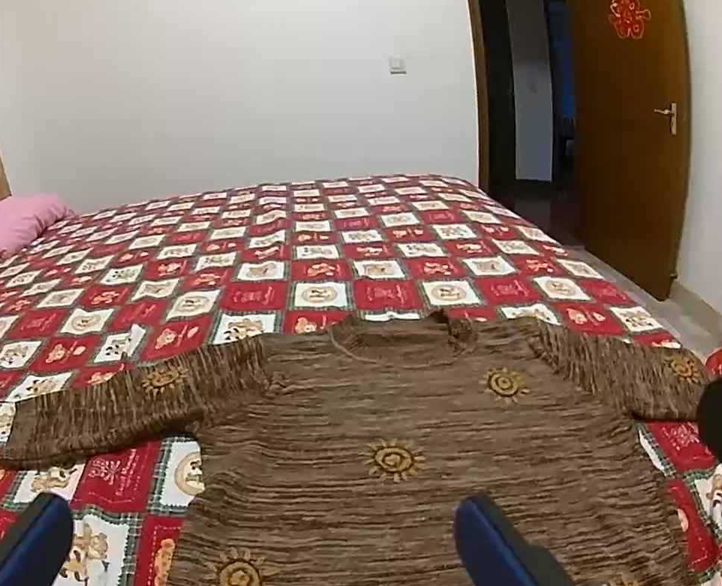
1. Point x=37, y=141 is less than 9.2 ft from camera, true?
Yes.
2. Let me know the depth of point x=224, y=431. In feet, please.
1.3 ft.
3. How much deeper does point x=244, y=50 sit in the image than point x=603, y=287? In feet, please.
4.4 ft.
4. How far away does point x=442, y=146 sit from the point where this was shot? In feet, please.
8.0 ft.
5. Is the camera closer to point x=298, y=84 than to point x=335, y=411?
No.
